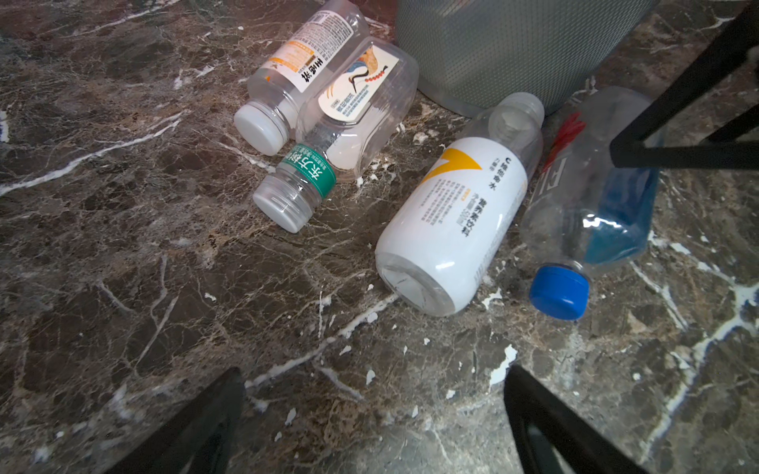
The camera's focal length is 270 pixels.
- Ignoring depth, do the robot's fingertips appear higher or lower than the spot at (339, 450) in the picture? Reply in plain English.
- In the picture, the robot's fingertips appear higher than the spot at (339, 450).
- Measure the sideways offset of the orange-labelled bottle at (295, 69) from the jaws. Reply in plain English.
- 56mm left to line up with the orange-labelled bottle at (295, 69).
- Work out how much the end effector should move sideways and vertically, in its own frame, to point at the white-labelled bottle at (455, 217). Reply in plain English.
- The sideways and vertical offset from the gripper's axis to the white-labelled bottle at (455, 217) is 50mm right and 25mm up.
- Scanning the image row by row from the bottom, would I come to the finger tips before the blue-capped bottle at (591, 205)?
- Yes.
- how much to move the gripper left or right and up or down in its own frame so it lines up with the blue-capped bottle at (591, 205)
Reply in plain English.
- The sideways and vertical offset from the gripper's axis to the blue-capped bottle at (591, 205) is 145mm right and 23mm up.
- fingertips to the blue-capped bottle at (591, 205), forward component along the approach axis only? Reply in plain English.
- Still 97mm.
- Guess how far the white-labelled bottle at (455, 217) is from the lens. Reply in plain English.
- It's roughly 151mm from the lens.
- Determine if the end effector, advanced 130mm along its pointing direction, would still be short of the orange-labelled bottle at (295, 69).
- Yes.
